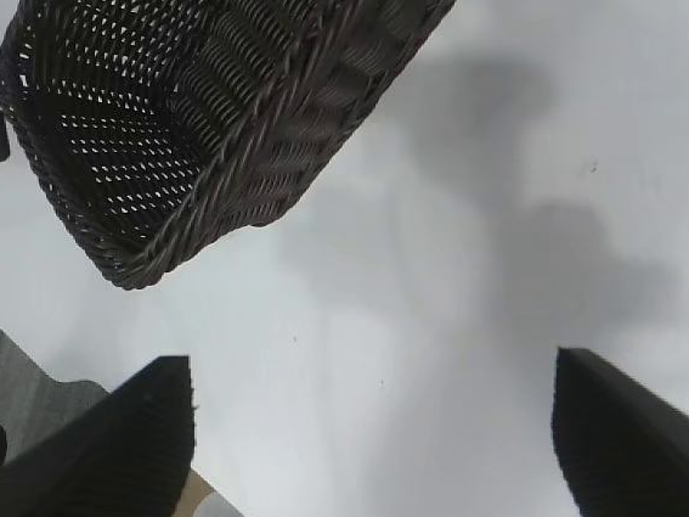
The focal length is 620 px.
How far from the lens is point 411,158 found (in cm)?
31.2

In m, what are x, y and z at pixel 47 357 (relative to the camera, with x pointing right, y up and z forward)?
(-0.222, -0.074, 0.480)

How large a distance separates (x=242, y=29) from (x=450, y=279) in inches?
7.85

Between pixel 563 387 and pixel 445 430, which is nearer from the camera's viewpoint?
pixel 563 387

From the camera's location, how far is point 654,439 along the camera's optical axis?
0.09m

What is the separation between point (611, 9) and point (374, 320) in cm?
17.9

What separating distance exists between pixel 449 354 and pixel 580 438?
178 mm

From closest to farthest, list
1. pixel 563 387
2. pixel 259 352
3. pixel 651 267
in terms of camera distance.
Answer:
pixel 563 387
pixel 651 267
pixel 259 352

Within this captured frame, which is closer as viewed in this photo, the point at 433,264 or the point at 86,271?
the point at 433,264

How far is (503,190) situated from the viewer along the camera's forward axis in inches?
11.23

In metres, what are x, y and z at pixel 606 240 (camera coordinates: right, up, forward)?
(0.109, 0.008, 0.257)

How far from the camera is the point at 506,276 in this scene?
0.917ft

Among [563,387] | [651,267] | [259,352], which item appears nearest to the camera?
[563,387]

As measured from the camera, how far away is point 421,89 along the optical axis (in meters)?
0.31

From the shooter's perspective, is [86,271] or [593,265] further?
[86,271]

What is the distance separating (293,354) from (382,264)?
0.239ft

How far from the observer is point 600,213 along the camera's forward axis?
0.858 feet

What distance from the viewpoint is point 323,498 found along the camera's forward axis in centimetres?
32.3

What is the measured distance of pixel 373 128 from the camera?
326mm

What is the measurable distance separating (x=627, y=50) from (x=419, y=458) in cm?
20.2

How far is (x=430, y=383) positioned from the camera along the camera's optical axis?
0.29 metres

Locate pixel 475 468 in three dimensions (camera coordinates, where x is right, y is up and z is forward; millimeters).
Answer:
(57, -91, 274)

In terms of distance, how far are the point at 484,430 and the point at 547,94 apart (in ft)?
0.50
